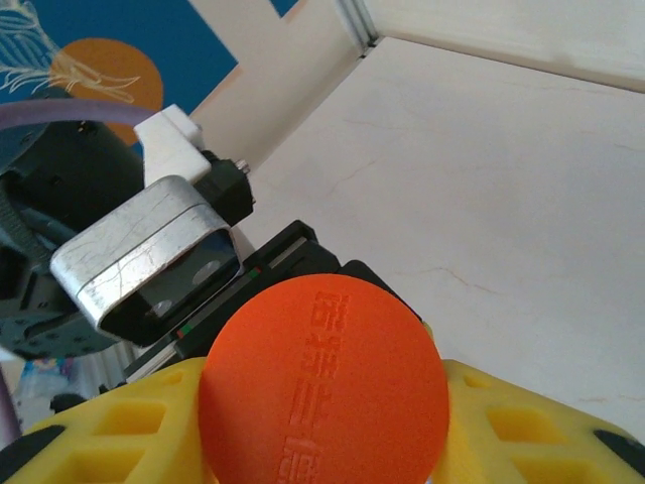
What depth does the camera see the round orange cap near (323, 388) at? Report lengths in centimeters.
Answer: Looks like 7.3 cm.
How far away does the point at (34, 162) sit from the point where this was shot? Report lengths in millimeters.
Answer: 153 mm, roughly.
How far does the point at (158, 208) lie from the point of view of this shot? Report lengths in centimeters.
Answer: Approximately 10.5 cm.
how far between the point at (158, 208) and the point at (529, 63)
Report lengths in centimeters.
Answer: Around 60.1 cm, point to point.
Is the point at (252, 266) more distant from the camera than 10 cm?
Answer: Yes
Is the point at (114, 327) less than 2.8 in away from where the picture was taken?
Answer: No
